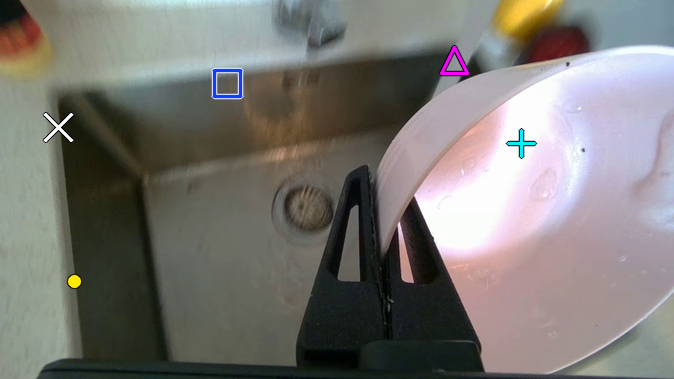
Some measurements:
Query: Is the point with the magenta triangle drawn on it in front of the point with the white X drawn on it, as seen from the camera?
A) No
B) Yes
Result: A
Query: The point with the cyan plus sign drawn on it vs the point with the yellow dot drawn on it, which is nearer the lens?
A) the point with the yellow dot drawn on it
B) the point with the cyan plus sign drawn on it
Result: B
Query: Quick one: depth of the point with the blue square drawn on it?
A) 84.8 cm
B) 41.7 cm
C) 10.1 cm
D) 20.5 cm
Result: B
